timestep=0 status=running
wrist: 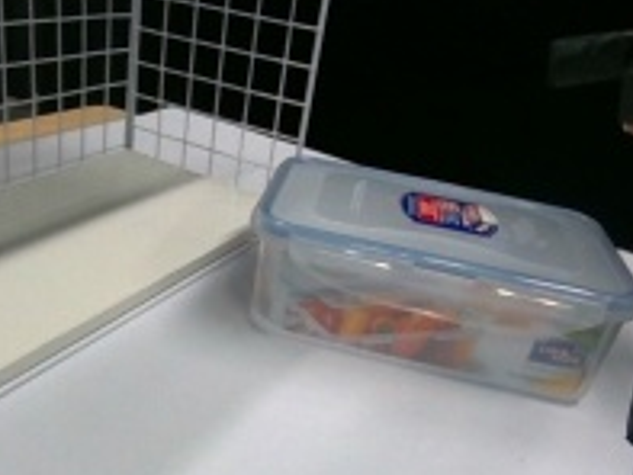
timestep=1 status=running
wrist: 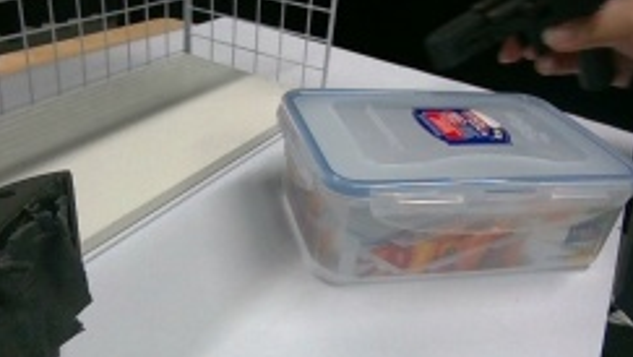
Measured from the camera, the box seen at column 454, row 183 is 289 mm away.
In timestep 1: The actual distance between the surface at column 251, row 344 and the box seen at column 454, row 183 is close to 128 mm.
